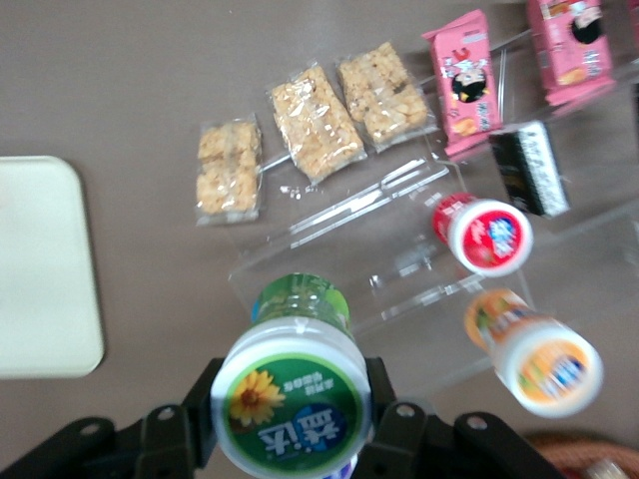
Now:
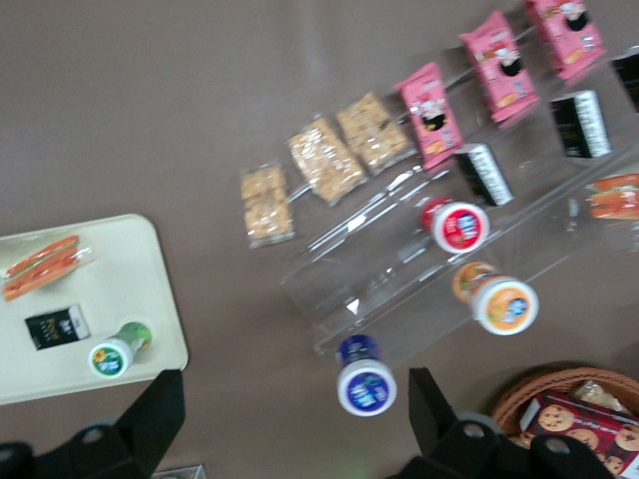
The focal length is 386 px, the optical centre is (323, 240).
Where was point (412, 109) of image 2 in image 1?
[443, 68]
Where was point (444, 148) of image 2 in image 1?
[477, 129]
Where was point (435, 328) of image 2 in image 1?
[424, 364]
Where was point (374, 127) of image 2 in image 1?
[387, 88]
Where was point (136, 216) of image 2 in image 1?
[56, 160]
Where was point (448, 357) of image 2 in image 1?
[434, 402]
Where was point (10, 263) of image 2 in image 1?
out of view
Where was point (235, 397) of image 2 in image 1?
hidden
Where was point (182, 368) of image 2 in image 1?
[92, 367]
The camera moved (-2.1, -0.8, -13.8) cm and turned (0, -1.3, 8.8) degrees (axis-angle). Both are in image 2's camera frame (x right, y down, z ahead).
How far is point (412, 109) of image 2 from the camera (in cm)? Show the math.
Match in image 1: (443, 68)
Lens distortion: small
With the camera's turn undone = (443, 68) rotated by (0, 1.3, -8.8) degrees = (425, 50)
Shift in y = 50 - 109 = -59 px
Pixels from centre = 50 - 240 = -190 px
Depth = (focal length * move down - pixels from centre * move ahead) / shift = (386 * (-0.8) - (-190) * (-13.8)) / (-59) = (-308.8 - 2622) / (-59) = -2930.8 / (-59) = 49.7 cm
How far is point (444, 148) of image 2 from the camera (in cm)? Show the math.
Match in image 1: (477, 129)
Lens distortion: small
With the camera's turn undone = (477, 129) rotated by (0, 1.3, -8.8) degrees = (468, 105)
Shift in y = 105 - 148 = -43 px
Pixels from centre = 105 - 240 = -135 px
Depth = (focal length * move down - pixels from centre * move ahead) / shift = (386 * (-0.8) - (-135) * (-13.8)) / (-43) = (-308.8 - 1863) / (-43) = -2171.8 / (-43) = 50.5 cm
